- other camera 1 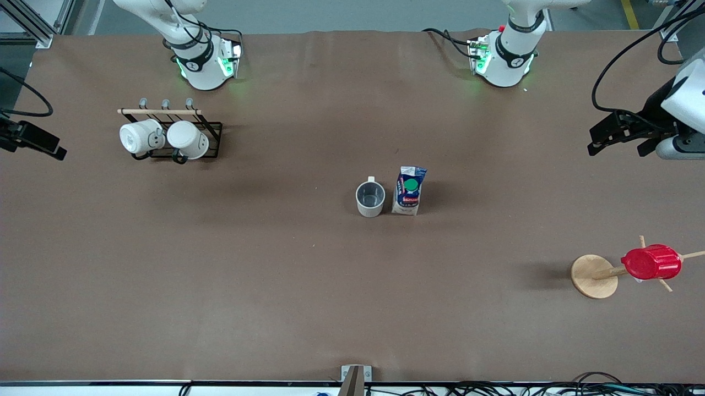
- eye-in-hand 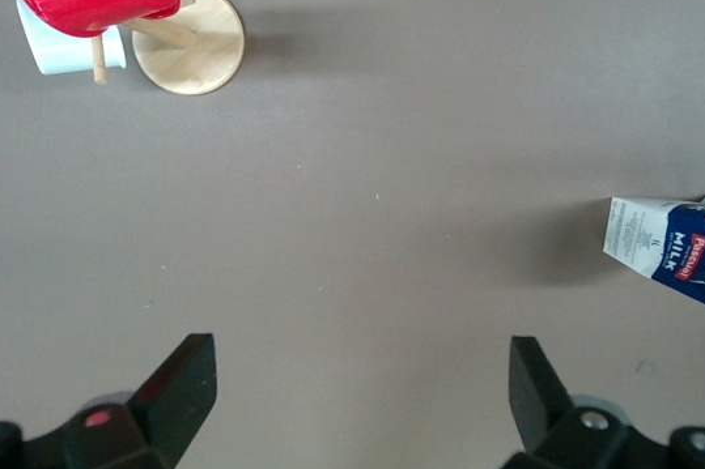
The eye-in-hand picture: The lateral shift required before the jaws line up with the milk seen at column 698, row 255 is 29.3 cm to the right.
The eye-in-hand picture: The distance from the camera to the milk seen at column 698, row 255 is 46.6 cm.
